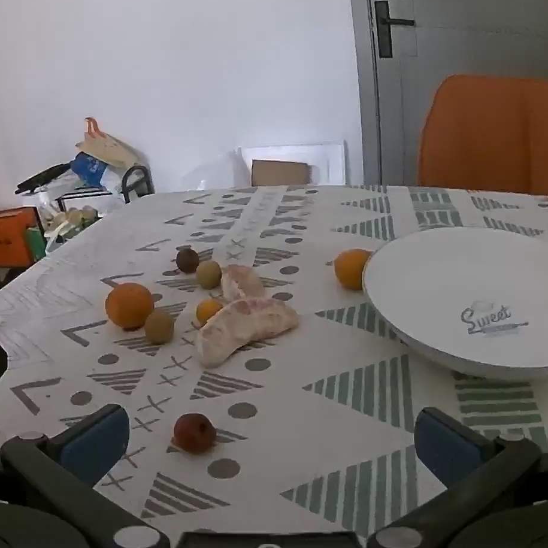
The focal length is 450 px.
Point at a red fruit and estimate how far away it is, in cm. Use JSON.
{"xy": [194, 433], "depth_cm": 25.8}
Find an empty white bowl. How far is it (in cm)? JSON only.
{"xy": [490, 302], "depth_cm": 35.3}
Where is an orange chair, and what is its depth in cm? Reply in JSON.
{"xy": [529, 140], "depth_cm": 76.1}
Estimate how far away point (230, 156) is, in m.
1.83
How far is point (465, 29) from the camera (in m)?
1.39
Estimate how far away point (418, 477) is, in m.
0.23
